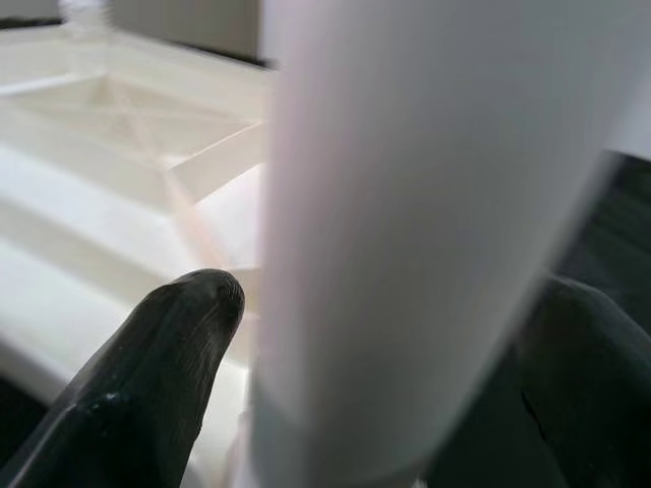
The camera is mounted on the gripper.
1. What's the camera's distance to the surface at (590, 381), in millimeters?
about 67mm
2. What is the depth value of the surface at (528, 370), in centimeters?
about 8.1cm
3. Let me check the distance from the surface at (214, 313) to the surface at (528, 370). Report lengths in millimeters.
about 63mm
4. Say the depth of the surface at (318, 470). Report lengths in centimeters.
about 7.5cm
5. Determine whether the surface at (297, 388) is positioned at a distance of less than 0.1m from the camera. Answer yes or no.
yes
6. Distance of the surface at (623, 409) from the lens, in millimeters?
about 61mm
